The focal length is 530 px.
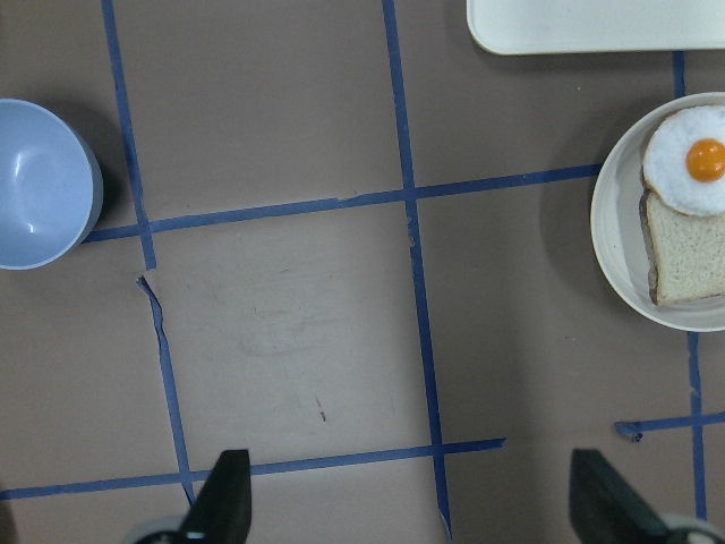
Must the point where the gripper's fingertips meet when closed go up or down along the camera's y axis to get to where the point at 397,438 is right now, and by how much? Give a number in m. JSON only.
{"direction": "down", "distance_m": 0.095}

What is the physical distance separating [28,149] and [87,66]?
0.289ft

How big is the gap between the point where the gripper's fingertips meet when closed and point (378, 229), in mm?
321

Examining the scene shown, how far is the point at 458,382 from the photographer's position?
48.0 cm

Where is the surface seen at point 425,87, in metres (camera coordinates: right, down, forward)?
(0.051, -0.160, 0.452)

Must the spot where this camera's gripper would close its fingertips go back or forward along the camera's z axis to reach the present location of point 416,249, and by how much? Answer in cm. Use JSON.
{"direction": "forward", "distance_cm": 30.7}

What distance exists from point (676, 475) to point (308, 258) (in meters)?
0.40

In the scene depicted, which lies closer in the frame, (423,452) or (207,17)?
(207,17)

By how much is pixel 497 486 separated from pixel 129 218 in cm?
41.7

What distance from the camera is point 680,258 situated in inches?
17.43

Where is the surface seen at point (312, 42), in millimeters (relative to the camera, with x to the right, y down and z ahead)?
(-46, -198, 449)

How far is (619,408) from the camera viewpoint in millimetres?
480

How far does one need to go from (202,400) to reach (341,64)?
1.073 ft

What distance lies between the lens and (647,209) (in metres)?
0.44

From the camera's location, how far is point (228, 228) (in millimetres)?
469

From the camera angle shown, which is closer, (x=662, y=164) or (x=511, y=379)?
(x=662, y=164)

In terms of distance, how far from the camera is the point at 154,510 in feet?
1.64

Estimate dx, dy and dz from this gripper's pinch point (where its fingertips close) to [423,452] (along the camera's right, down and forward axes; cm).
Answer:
(4.1, 10.9, 32.8)

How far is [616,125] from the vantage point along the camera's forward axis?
0.45 m

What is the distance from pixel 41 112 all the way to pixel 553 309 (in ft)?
1.50

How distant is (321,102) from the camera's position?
45.5 cm

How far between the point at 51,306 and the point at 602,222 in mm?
494

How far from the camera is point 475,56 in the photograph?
17.64 inches

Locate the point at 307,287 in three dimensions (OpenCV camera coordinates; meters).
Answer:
(-0.052, 0.012, 0.473)

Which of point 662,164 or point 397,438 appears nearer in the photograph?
point 662,164
